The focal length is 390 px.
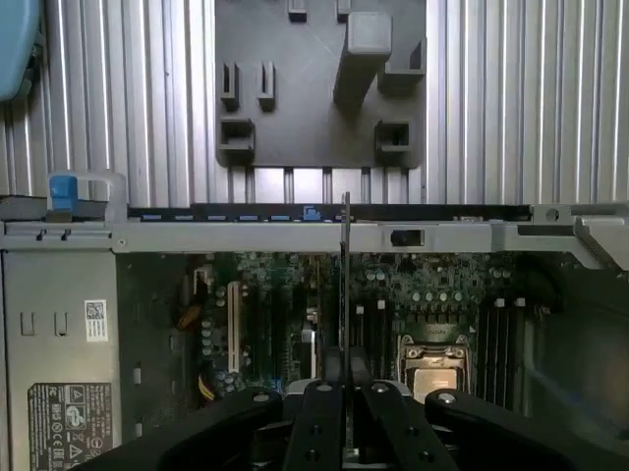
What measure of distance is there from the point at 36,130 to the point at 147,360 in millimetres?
273

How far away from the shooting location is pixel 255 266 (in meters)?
0.38

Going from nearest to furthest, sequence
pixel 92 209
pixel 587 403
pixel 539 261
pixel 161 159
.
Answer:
pixel 92 209
pixel 587 403
pixel 539 261
pixel 161 159

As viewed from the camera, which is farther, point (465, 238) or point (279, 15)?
point (279, 15)

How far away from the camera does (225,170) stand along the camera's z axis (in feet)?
1.28

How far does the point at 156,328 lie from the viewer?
29.2cm

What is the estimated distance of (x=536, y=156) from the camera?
39.7 cm

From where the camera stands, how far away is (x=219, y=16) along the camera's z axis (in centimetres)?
37.3

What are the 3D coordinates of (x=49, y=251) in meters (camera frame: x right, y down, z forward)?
(-0.156, 0.007, 0.226)

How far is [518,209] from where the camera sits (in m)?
0.36

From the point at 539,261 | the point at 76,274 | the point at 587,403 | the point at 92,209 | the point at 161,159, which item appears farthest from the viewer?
the point at 161,159

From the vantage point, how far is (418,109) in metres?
0.38

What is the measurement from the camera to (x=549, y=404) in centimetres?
34.9

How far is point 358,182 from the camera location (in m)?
0.40

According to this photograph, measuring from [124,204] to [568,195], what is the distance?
41.8 centimetres

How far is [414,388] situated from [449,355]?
1.88 inches

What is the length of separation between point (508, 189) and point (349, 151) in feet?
0.56

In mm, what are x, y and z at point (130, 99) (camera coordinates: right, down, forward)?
(-183, -140, 382)

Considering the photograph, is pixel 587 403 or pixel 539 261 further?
pixel 539 261

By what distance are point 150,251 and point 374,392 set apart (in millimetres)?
166

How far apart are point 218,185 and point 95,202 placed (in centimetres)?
12.9

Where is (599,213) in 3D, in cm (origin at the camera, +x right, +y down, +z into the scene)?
(19.1, -1.8, 25.7)

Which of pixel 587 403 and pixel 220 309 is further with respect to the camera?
pixel 220 309
